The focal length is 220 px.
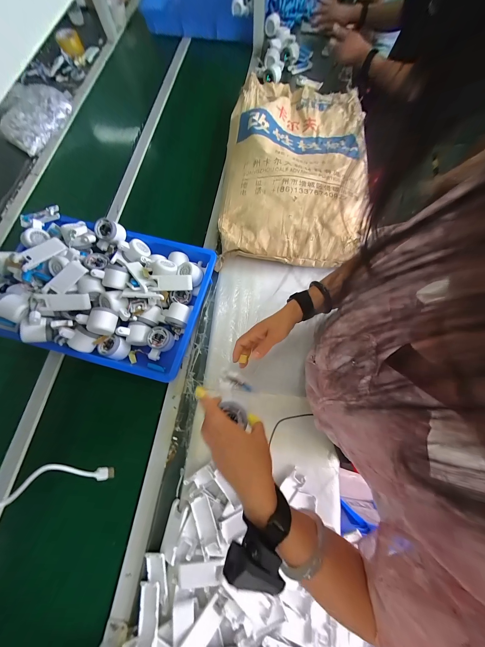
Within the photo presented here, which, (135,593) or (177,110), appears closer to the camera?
(135,593)

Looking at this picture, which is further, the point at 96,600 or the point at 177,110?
the point at 177,110

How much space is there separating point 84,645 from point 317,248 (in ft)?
3.536

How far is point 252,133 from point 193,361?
0.716m

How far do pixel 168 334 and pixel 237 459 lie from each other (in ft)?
1.190

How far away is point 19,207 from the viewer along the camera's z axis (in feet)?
2.396

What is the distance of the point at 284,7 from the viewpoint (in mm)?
1045

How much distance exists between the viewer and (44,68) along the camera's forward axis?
2.992 ft

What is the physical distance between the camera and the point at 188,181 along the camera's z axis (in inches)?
64.96

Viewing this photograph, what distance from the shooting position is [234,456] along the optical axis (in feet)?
0.921

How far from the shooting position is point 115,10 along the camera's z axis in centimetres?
101.0

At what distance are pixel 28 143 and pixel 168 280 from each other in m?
0.830

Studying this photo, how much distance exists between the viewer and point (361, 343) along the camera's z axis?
11.85 inches

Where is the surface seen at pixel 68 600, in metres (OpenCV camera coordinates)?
(-0.406, 0.646, 0.504)

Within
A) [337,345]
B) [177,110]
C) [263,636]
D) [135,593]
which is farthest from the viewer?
[177,110]

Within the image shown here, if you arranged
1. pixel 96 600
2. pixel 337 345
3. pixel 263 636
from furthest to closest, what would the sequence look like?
1. pixel 96 600
2. pixel 263 636
3. pixel 337 345

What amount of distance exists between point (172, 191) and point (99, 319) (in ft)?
5.393

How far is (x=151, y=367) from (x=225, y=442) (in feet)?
1.165

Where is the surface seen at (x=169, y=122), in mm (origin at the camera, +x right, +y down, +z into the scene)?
(-431, -1191, 1280)

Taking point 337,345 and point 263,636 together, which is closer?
point 337,345

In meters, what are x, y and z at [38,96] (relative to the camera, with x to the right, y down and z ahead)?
(-0.752, -0.836, 0.796)

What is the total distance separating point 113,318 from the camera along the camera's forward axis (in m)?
0.524

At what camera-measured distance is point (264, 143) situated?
2.109ft
